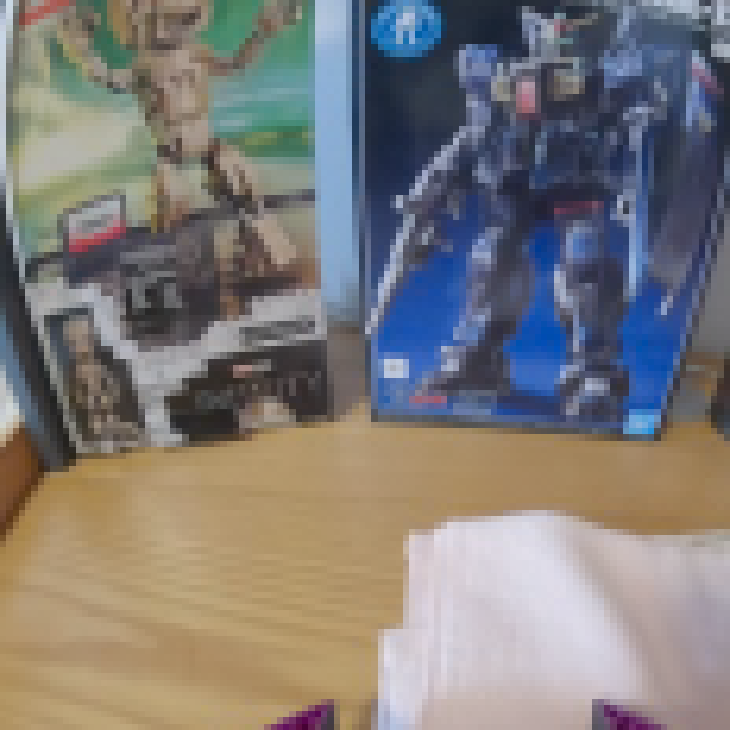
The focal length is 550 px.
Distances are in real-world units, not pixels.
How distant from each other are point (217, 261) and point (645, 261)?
23.7 cm

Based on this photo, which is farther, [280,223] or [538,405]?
[538,405]

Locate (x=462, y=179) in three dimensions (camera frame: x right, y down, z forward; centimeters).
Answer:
(4.5, -9.5, 26.5)

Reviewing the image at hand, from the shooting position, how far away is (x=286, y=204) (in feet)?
1.005

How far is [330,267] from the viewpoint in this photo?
0.467 m

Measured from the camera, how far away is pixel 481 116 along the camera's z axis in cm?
24.4

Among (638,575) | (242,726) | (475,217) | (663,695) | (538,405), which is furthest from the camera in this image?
(538,405)

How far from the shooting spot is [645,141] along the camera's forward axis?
9.07 inches

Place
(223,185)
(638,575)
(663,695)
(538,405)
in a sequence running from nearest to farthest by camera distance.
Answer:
(663,695)
(638,575)
(223,185)
(538,405)

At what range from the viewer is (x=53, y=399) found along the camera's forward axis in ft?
1.119

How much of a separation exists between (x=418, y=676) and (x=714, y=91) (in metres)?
0.304

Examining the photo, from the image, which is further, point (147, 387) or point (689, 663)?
point (147, 387)

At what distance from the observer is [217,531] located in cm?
29.1

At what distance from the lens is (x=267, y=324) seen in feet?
1.099

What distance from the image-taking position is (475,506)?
0.291 m

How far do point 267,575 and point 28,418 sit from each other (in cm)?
22.4

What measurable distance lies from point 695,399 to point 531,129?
0.256 metres

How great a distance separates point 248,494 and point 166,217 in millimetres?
170

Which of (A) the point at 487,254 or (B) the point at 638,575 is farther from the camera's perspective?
(A) the point at 487,254

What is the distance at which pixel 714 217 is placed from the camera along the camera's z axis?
240 mm

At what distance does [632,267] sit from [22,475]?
41.8 centimetres

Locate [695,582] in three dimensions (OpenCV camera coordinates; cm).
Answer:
(15.9, 9.9, 21.6)

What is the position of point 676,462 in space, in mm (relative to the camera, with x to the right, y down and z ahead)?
(198, 55, 309)
